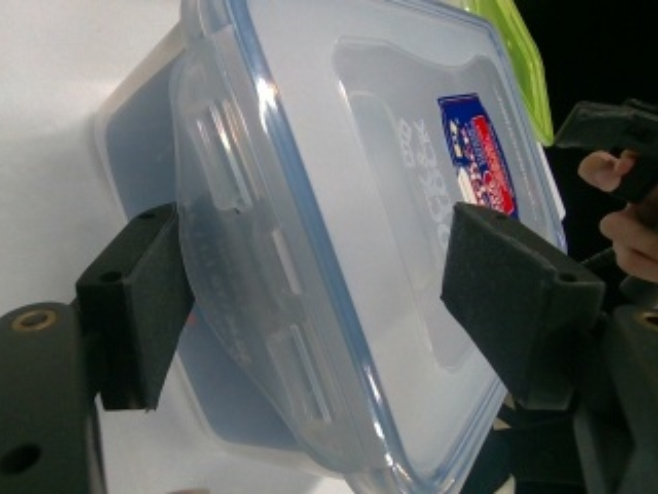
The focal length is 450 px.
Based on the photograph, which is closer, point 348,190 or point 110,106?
point 348,190

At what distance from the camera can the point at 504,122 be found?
18.2 cm

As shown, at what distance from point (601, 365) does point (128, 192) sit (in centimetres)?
10.7

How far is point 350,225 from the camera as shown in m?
0.079

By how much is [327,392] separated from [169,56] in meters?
0.068

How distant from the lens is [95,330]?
2.53 inches

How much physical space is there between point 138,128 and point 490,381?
0.101 metres

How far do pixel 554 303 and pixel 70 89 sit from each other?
0.128 meters

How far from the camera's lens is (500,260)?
0.265 feet

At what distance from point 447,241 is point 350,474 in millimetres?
55

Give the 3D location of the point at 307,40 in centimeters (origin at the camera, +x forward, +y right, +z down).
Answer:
(8.1, -0.4, -3.8)

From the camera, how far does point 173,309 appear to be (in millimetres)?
80

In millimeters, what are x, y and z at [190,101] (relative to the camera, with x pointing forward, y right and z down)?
(71, -23, -24)

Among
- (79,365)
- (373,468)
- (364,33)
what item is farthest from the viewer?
(364,33)

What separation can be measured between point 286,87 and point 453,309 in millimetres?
55

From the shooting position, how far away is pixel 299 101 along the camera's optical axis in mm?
76

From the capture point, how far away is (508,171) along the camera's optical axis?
17.0 centimetres

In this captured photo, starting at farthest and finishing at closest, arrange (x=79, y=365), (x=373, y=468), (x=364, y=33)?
(x=364, y=33) → (x=373, y=468) → (x=79, y=365)

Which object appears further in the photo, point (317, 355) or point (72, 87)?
point (72, 87)

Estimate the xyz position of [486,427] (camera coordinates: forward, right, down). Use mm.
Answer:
(104, 35, 41)

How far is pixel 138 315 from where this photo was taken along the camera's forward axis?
0.215 feet

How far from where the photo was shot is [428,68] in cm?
12.6

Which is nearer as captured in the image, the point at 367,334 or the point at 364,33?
the point at 367,334
